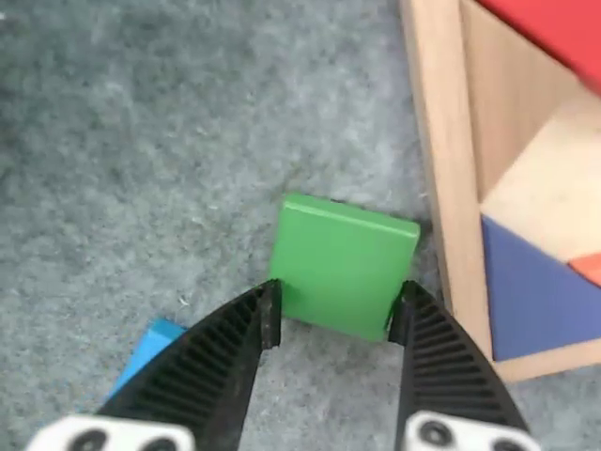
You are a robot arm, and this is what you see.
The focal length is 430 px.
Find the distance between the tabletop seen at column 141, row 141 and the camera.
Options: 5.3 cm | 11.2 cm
11.2 cm
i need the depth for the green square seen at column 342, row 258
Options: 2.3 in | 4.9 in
4.9 in
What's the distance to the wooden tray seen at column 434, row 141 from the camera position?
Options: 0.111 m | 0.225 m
0.111 m
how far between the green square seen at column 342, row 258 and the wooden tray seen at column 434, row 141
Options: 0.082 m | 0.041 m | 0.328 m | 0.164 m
0.041 m
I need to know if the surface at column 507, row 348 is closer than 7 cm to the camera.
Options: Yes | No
No
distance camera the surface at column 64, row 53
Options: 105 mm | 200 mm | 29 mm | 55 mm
105 mm
